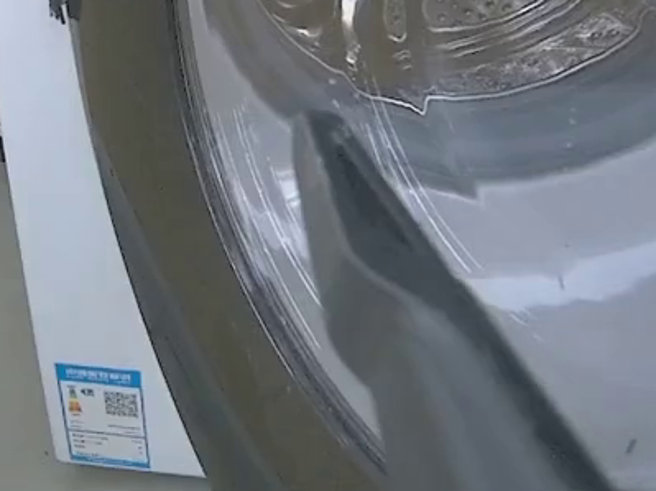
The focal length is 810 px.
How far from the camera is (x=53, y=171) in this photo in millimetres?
511

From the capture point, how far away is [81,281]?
56.7cm

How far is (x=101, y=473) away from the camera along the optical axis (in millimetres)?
715

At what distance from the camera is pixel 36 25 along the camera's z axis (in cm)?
44.7

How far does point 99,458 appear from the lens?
0.681 meters
